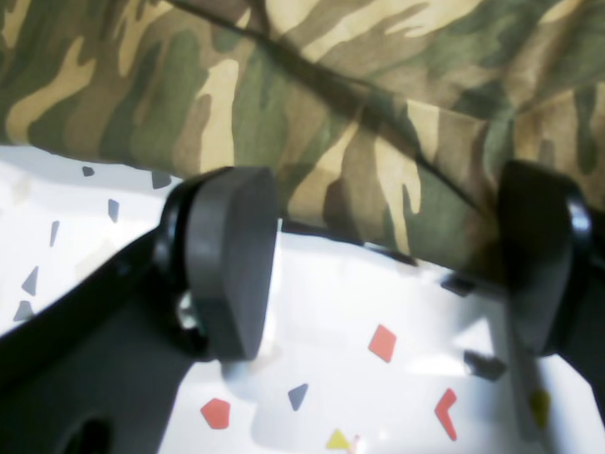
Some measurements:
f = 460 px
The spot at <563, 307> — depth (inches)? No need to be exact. 3 in.
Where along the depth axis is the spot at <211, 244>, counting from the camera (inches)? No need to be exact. 3 in.
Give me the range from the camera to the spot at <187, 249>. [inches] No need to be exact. 3 in.
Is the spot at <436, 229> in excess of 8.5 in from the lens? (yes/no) No.
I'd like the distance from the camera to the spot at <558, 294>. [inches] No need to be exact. 3 in.
